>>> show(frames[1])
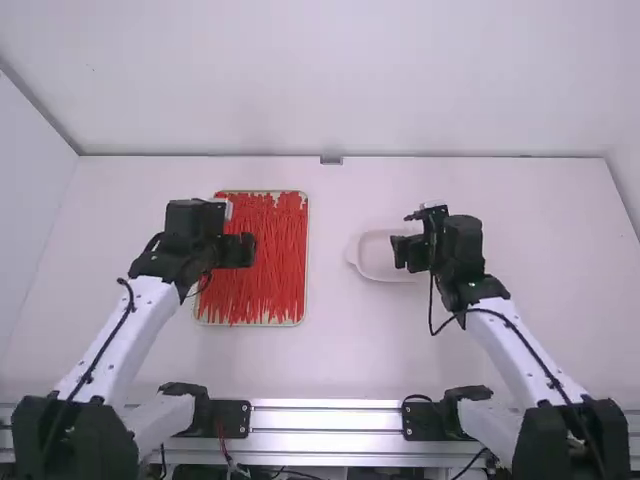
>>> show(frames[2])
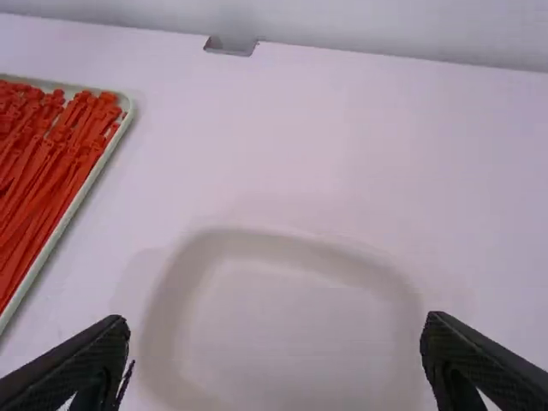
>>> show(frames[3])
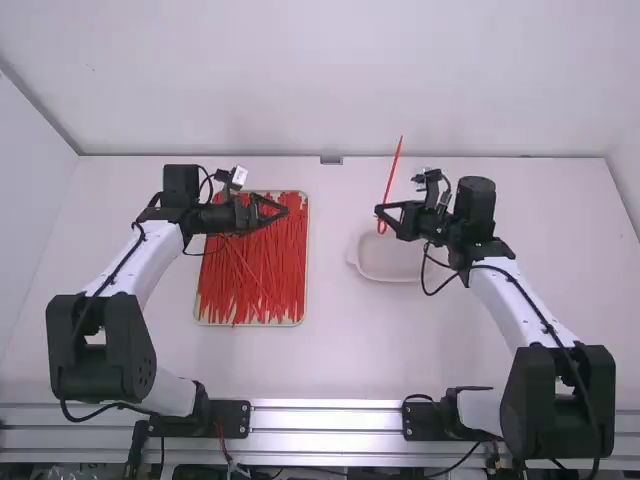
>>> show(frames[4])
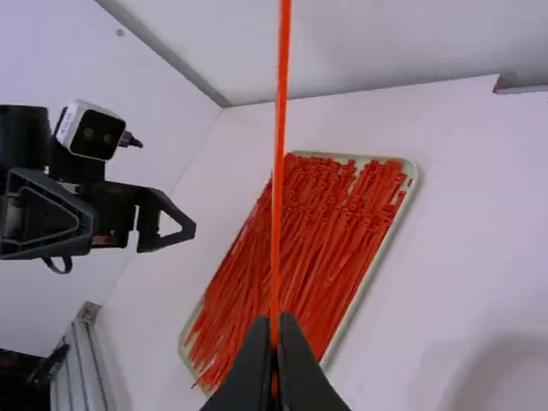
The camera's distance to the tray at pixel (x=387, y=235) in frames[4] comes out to 361 mm.
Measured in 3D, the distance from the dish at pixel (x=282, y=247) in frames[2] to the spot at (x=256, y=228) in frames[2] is 27 mm.
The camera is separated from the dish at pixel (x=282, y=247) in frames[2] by 262 mm.
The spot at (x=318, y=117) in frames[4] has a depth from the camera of 593 mm.
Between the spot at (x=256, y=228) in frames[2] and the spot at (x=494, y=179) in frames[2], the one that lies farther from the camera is the spot at (x=494, y=179) in frames[2].
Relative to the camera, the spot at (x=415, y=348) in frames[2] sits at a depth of 213 mm.
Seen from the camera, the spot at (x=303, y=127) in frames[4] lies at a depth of 610 mm.
